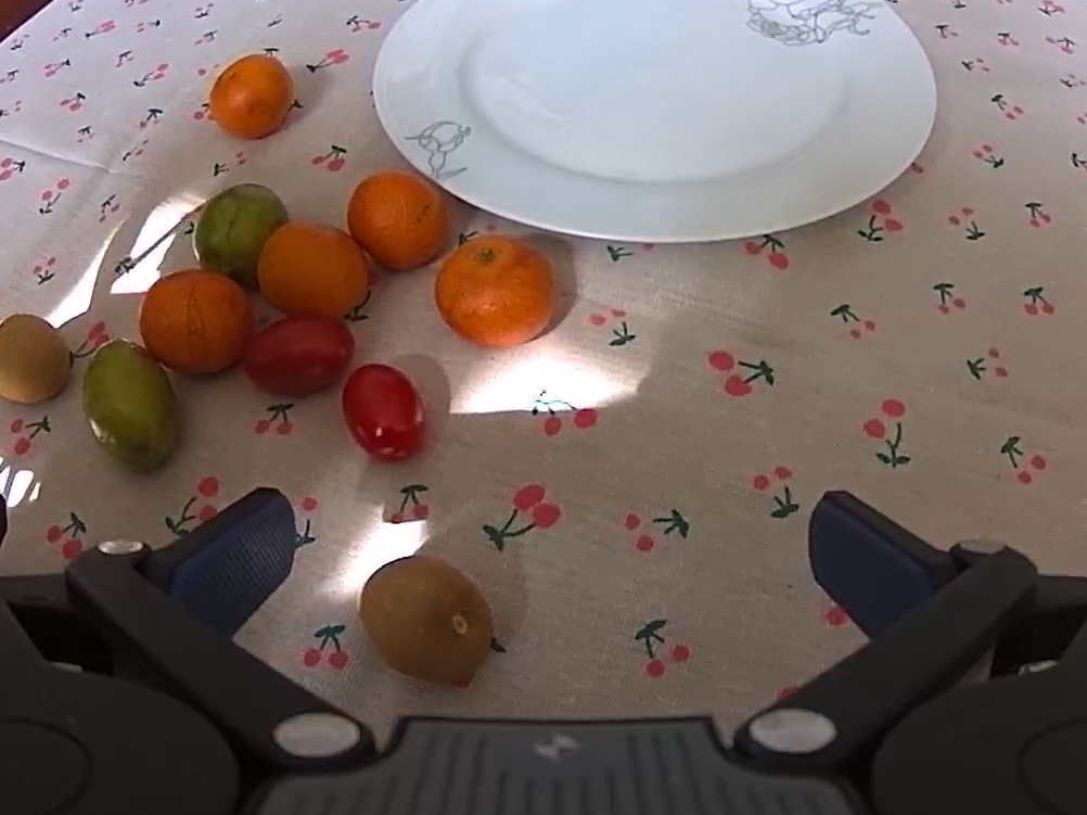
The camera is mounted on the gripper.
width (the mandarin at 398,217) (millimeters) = 29
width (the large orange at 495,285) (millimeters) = 31
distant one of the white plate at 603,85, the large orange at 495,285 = white plate
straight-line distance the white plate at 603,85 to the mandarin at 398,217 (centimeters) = 10.3
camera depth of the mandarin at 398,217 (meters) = 0.224
